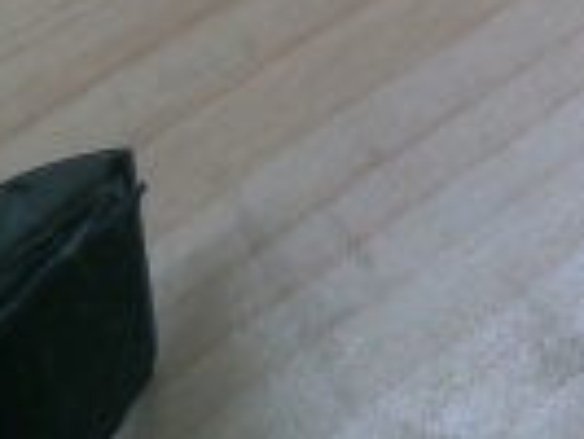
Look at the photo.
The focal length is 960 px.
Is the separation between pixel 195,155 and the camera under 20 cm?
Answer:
Yes.
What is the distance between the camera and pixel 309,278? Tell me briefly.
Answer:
From where the picture was taken, pixel 309,278 is about 11.3 cm away.
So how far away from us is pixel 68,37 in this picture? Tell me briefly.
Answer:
Pixel 68,37 appears at a camera distance of 13.3 cm.
